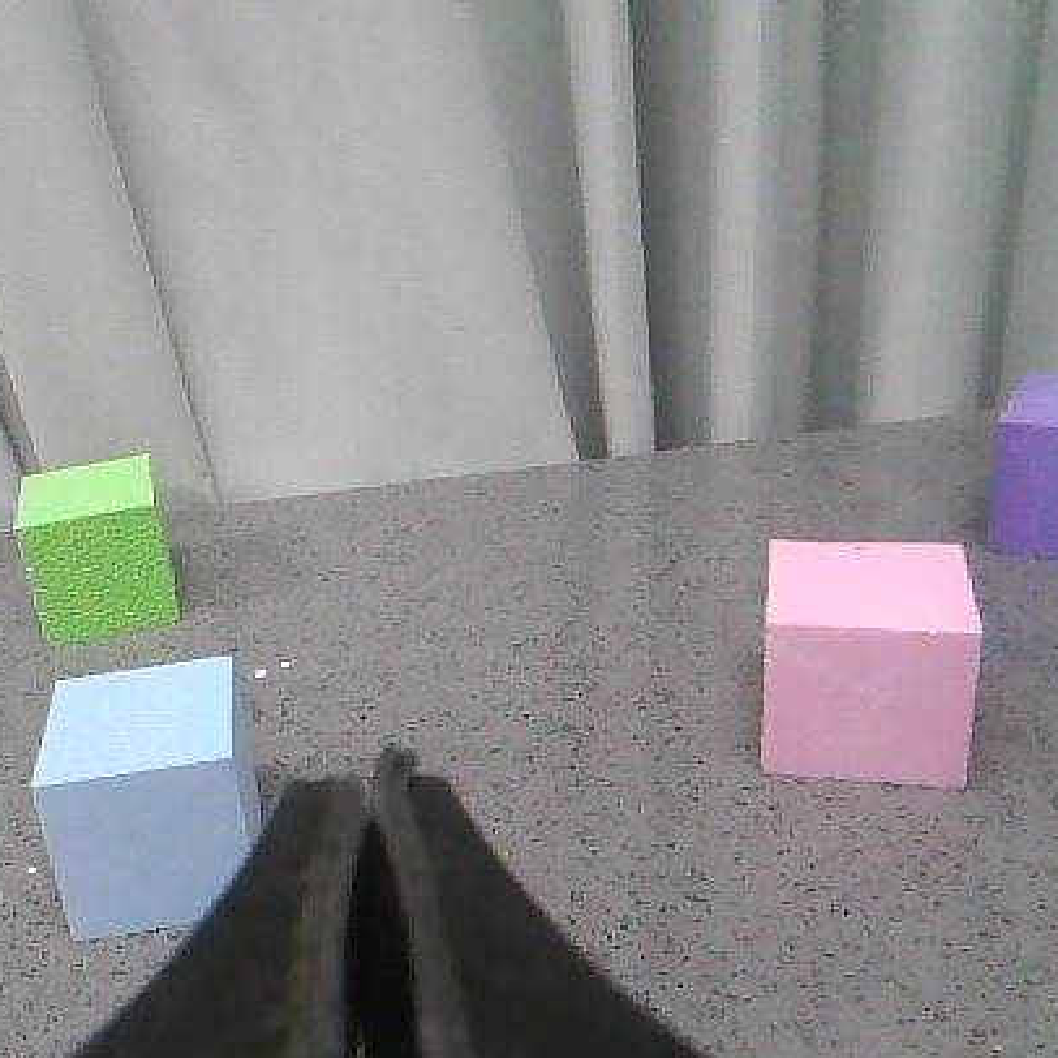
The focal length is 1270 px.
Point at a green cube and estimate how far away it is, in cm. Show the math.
Position in the image: (89, 527)
Endpoints: (78, 467), (111, 634)
Size in the image = √((111 − 78)² + (634 − 467)²) = 170 px
Real size ≈ 7.9 cm
Depth = focal length × real size ÷ size in the image = 1270 × 7.9 ÷ 170 = 59.0 cm
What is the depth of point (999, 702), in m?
0.453
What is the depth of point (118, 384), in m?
0.658
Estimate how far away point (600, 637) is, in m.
0.525
